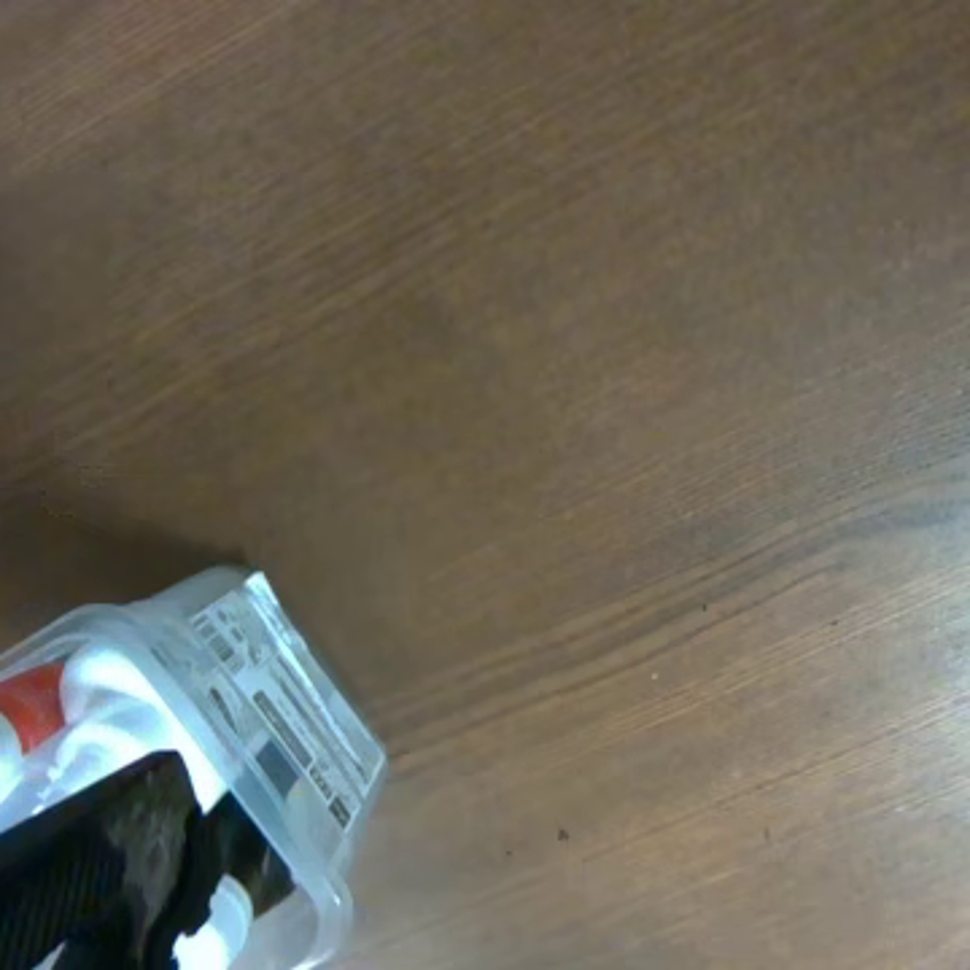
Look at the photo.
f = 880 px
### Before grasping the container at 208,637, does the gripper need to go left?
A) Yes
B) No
A) Yes

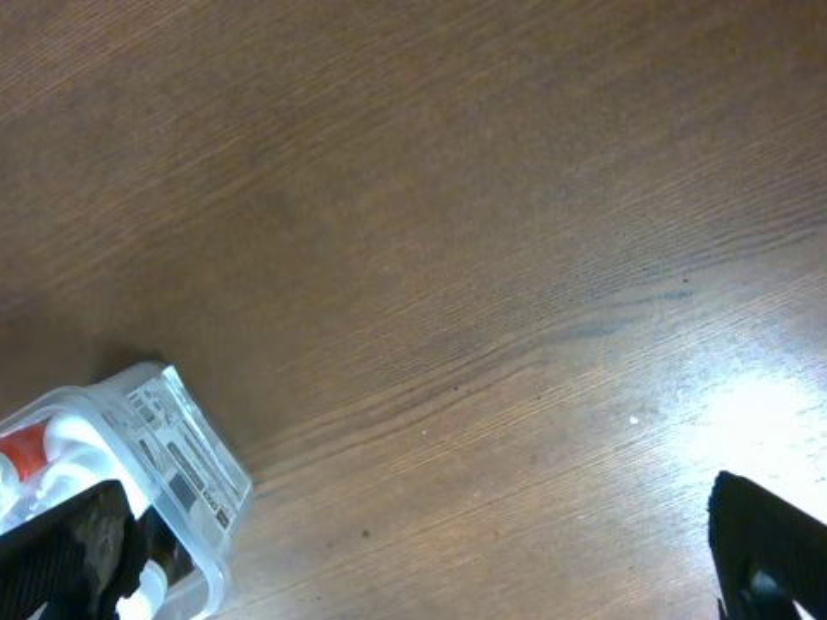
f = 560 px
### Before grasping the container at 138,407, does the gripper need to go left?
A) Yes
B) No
A) Yes

